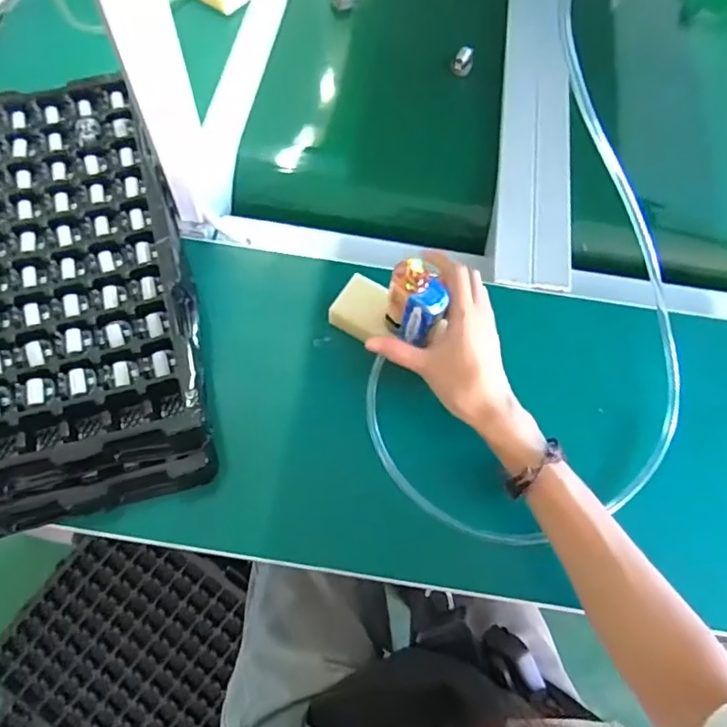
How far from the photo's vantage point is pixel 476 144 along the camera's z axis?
0.670 meters

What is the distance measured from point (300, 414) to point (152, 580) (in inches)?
25.27

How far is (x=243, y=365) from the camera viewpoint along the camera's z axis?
51.1 cm

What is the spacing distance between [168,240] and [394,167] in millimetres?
315

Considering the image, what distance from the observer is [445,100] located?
711mm

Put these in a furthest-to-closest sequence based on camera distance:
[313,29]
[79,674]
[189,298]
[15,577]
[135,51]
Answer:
[15,577], [79,674], [313,29], [189,298], [135,51]

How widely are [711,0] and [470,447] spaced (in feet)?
3.887

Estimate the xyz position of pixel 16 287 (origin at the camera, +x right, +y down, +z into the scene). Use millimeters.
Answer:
(-303, -67, 482)

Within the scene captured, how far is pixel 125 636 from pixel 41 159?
2.605 feet

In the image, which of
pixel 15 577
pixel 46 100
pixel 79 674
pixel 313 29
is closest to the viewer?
pixel 46 100

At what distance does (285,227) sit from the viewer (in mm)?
634

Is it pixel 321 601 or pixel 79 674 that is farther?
pixel 79 674

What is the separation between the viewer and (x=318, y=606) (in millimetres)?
576

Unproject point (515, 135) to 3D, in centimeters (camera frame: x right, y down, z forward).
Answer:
(18.0, -27.0, 65.3)

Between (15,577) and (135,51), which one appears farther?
(15,577)

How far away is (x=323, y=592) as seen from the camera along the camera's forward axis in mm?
589

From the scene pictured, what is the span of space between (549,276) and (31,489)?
1.674 feet

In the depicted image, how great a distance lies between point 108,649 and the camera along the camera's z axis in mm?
943

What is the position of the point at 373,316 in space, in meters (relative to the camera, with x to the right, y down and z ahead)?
(0.009, -0.043, 0.507)

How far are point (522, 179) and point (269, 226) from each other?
0.959 ft

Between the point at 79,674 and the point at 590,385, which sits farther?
the point at 79,674

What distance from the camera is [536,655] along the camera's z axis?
1.857 feet

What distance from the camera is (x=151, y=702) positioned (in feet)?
3.065
